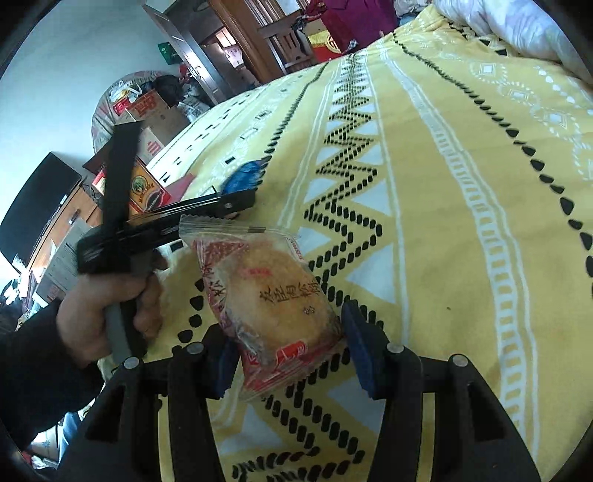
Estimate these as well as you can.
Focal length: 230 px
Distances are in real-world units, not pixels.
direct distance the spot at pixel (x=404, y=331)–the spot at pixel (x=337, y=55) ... 153 cm
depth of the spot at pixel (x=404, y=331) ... 10 cm
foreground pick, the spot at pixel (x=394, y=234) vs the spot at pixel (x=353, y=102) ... the spot at pixel (x=394, y=234)
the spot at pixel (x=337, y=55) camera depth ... 101 cm
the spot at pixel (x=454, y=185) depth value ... 14 cm
